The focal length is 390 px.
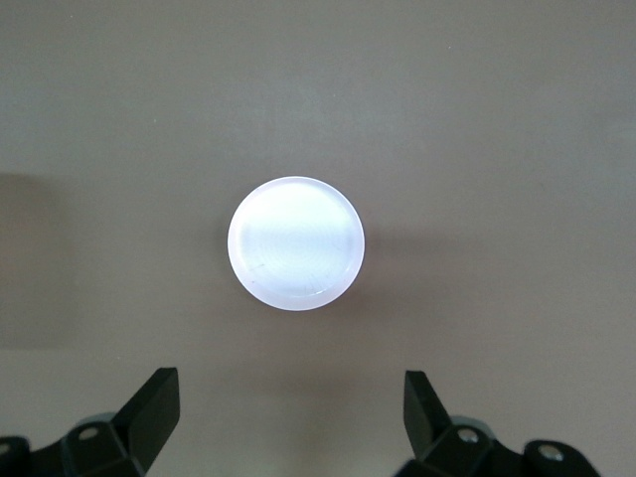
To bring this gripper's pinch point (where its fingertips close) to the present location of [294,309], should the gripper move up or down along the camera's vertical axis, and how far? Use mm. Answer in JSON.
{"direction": "down", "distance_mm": 38}

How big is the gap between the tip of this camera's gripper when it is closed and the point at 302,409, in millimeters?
464

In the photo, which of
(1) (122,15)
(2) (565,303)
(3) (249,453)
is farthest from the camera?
(3) (249,453)

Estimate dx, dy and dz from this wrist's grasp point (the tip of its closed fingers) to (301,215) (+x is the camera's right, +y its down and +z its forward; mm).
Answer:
(-15, -94, 365)

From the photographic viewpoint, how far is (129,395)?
582mm

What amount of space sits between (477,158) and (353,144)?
16.9 centimetres

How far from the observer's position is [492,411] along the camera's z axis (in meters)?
0.579

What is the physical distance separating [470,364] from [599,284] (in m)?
0.215

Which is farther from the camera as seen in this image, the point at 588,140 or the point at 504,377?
the point at 504,377

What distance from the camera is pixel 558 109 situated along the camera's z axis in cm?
50.3

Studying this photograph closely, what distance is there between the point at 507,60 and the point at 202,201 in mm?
445

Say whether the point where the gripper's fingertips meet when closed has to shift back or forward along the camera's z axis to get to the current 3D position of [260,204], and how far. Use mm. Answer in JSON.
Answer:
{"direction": "forward", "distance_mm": 361}

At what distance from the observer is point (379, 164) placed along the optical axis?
1.702 ft

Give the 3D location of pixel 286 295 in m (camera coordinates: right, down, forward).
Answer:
(-0.048, 0.079, 0.546)

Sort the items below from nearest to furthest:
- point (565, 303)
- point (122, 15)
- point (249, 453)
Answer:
1. point (122, 15)
2. point (565, 303)
3. point (249, 453)

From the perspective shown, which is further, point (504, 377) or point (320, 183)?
point (504, 377)

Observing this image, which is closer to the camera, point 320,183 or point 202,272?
point 320,183

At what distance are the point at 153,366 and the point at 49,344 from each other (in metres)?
0.158

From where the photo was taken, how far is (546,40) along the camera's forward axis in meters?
0.488

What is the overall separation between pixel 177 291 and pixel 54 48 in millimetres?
358

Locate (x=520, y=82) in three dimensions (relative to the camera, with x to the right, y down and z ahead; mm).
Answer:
(261, -206, 498)

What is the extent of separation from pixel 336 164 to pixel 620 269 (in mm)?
430

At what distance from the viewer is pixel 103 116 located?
1.676 feet

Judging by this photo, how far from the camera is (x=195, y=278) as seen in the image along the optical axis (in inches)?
21.63

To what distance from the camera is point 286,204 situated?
525 millimetres

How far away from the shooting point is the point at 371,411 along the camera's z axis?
58.2 centimetres

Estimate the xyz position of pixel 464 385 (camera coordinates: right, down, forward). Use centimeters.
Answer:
(21.6, 21.7, 57.2)
